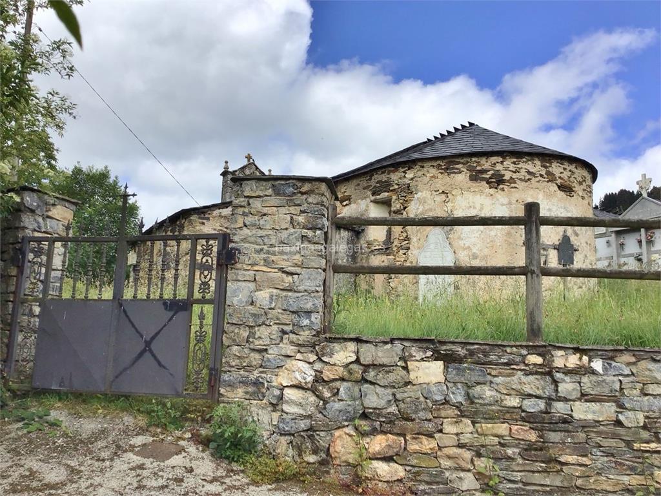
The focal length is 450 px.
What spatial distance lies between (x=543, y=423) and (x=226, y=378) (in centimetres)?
244

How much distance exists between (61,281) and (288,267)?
2375 millimetres

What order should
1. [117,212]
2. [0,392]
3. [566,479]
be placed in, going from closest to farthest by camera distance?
[566,479] < [0,392] < [117,212]

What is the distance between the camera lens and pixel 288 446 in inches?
134

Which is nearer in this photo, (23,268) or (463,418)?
(463,418)

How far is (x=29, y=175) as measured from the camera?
5047mm

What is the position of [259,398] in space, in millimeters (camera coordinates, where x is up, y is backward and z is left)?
(-1188, -3518, 557)

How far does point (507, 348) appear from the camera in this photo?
3385mm

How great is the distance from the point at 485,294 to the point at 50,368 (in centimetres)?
509

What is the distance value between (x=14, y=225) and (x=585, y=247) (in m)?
9.30

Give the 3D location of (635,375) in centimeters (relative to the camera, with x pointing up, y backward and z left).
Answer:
(-95, -332, -227)

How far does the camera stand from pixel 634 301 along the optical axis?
437cm

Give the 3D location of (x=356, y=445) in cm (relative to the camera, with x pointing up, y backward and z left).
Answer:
(-148, -335, -20)

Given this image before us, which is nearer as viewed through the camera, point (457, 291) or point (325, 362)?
point (325, 362)

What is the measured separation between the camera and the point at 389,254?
9.17 metres

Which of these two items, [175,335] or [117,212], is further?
[117,212]

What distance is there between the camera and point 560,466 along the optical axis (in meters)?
3.26

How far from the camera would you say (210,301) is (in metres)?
3.75

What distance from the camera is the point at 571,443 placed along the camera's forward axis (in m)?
3.28

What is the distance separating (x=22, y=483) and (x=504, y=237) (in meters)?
7.60

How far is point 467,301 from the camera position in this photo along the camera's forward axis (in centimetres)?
419

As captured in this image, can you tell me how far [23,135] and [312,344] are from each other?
368 centimetres

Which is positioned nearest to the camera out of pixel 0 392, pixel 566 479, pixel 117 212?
pixel 566 479
